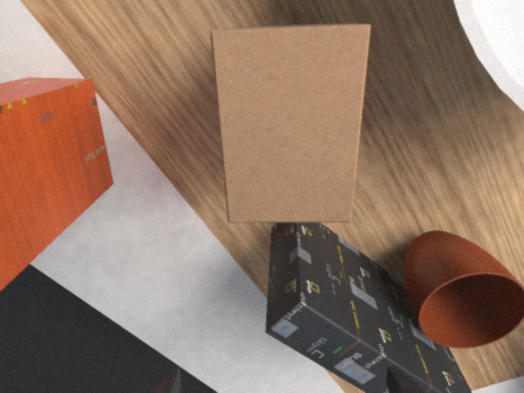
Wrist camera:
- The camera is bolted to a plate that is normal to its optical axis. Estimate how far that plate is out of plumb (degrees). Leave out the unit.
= 63
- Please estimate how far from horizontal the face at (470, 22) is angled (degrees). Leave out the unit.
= 0
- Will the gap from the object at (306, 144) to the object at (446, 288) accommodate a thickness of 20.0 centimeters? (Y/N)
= N
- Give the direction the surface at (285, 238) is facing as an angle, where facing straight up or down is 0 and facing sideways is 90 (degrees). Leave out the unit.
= 90
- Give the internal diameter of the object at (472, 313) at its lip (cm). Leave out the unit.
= 6.1
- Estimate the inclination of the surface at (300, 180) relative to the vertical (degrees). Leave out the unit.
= 90
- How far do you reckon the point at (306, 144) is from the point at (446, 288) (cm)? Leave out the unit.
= 21.3
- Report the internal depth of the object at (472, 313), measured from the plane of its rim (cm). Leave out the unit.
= 6.1
